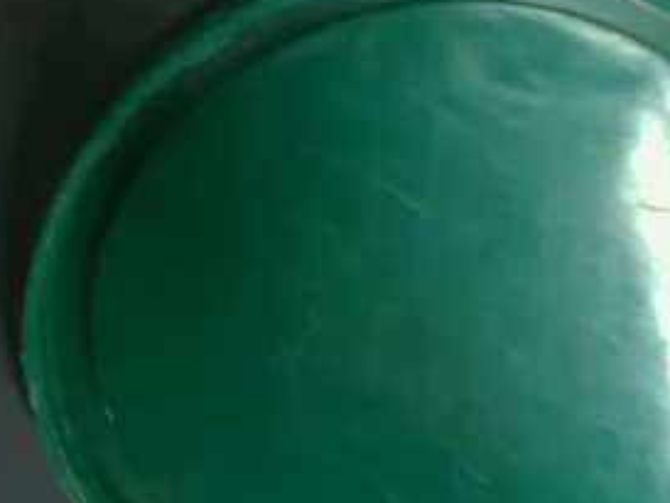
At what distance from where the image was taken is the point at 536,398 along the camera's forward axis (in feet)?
0.536

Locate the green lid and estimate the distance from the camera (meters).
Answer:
(433, 310), 0.158 meters

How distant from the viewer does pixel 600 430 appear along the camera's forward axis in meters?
0.166

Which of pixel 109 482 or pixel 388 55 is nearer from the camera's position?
pixel 388 55

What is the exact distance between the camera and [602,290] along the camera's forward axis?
158mm

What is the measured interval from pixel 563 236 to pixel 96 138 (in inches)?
1.90

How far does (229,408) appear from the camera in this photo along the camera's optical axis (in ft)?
0.537

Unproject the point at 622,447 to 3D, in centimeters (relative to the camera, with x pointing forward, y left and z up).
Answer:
(16.7, -3.2, -2.2)

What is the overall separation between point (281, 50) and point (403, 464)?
0.050 meters

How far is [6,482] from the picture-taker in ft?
0.564

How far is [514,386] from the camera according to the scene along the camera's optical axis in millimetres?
163

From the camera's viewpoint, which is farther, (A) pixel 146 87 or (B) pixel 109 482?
(B) pixel 109 482

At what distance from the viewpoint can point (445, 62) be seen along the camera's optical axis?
0.146 meters

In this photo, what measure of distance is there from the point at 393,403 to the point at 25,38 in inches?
2.13

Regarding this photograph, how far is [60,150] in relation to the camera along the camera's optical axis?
0.154m

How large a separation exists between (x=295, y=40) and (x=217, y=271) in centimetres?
2.6

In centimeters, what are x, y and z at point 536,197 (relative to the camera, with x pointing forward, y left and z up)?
(15.3, -2.1, 0.6)
